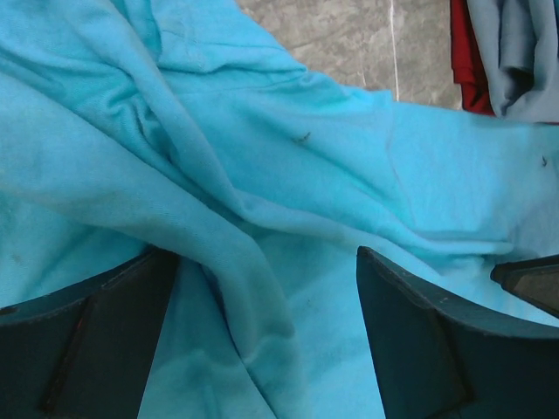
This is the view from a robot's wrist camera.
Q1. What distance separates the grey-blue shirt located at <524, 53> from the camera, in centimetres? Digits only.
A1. 23.9

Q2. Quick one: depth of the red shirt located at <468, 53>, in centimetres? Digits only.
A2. 26.1

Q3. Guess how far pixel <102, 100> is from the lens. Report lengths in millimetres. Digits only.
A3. 122

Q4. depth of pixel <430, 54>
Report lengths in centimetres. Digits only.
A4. 25.3

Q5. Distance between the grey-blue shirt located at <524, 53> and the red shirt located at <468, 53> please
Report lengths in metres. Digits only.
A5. 0.036

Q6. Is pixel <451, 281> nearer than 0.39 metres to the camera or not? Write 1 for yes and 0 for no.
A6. 1

